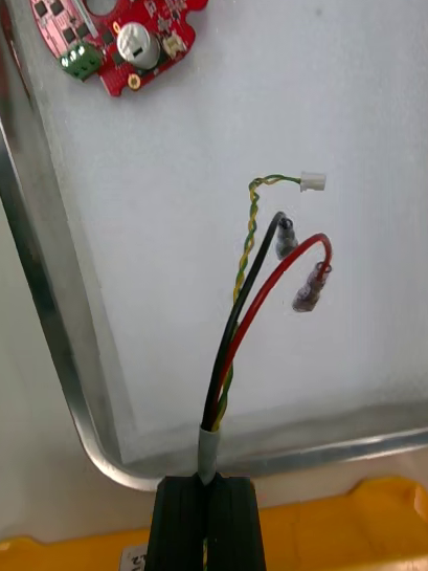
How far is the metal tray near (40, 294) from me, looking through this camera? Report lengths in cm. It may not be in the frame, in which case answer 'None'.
That's 20.6 cm.
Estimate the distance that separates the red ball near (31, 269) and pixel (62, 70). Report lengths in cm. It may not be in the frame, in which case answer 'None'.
None
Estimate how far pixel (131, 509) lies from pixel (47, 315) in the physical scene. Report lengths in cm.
Roughly 14.7 cm in a straight line.
